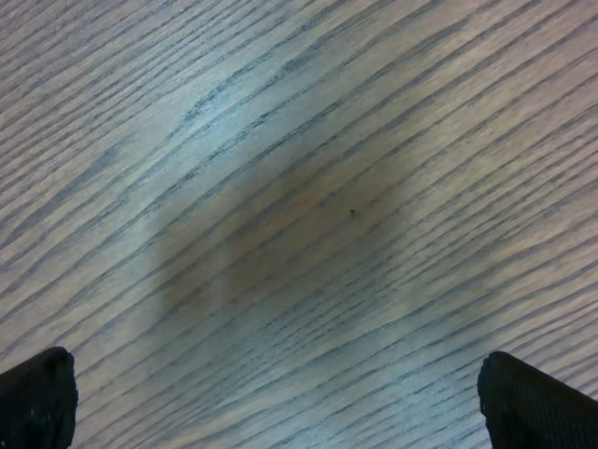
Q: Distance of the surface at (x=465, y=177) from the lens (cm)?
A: 16.8 cm
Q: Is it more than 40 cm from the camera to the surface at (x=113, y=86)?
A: no
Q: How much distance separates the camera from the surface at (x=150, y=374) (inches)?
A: 7.0 in
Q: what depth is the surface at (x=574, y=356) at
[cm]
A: 18.3 cm
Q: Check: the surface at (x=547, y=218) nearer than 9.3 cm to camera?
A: no
